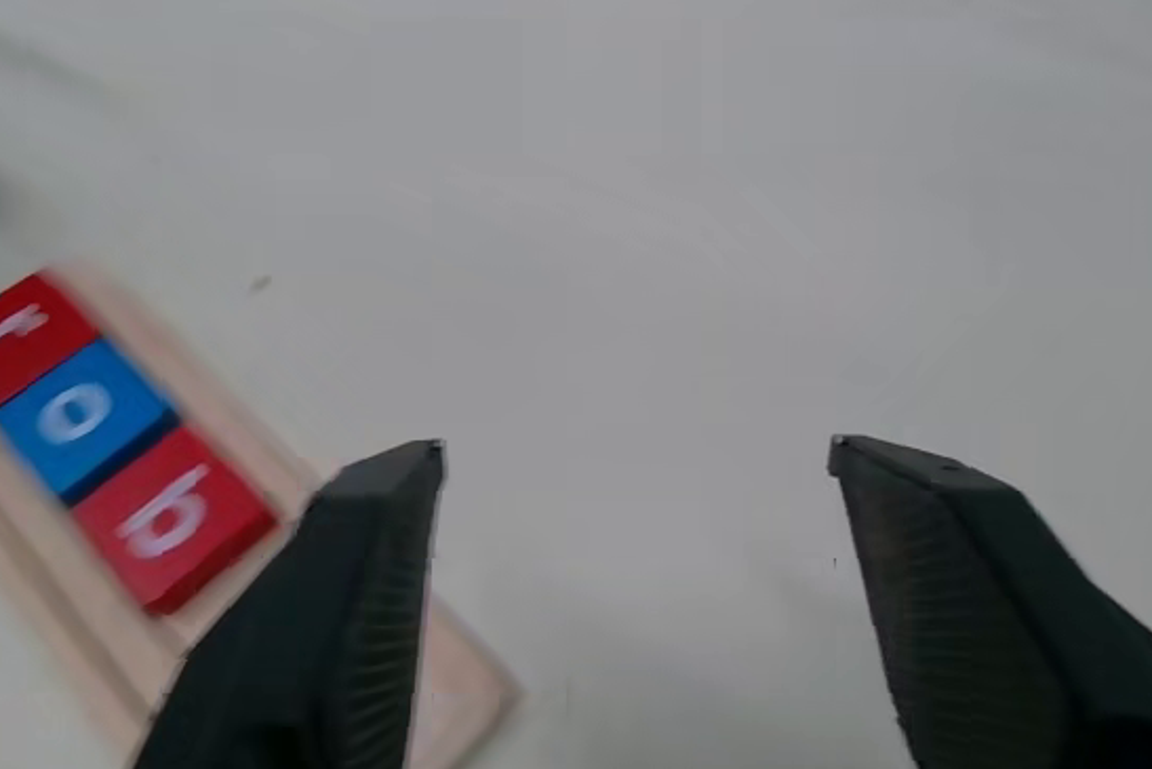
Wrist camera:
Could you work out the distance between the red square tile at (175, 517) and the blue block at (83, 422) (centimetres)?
3.5cm

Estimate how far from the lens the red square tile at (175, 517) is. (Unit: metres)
0.181m

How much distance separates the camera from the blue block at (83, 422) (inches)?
7.6in

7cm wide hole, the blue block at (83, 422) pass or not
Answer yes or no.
yes

